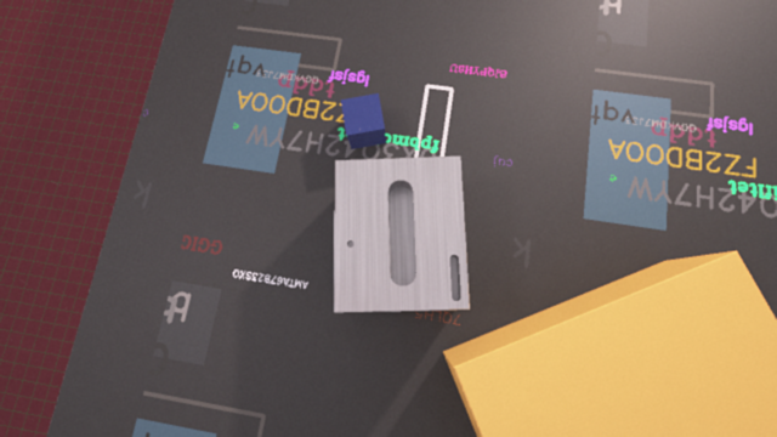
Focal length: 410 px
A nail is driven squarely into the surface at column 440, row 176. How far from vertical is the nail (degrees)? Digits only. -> 0
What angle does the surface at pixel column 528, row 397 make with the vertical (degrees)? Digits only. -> 90
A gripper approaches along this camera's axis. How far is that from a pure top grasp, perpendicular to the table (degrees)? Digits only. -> 11
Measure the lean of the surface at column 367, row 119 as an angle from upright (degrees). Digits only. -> 90
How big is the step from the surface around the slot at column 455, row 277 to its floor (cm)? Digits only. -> 1
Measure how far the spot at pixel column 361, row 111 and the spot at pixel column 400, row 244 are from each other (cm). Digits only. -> 11
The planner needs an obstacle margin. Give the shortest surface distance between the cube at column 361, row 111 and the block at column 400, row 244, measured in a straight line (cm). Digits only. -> 3
